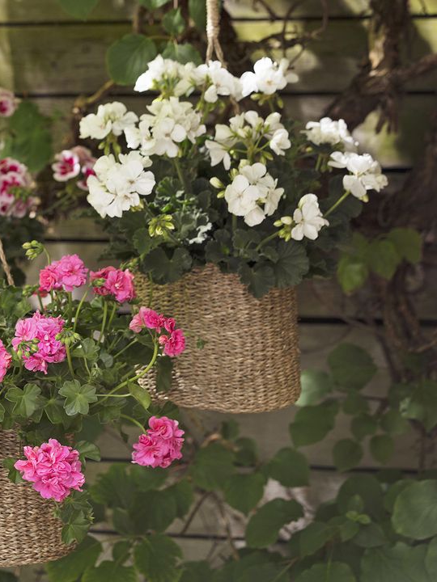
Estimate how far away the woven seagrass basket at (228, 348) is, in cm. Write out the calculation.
Edges: (139, 303), (296, 303)
Real span ≈ 18.3 cm
Apparent span = 296 − 139 = 157 px
Focal length ≈ 2400 px
Depth = focal length × real span / apparent span = 2400 × 18.3 / 157 = 279.7 cm
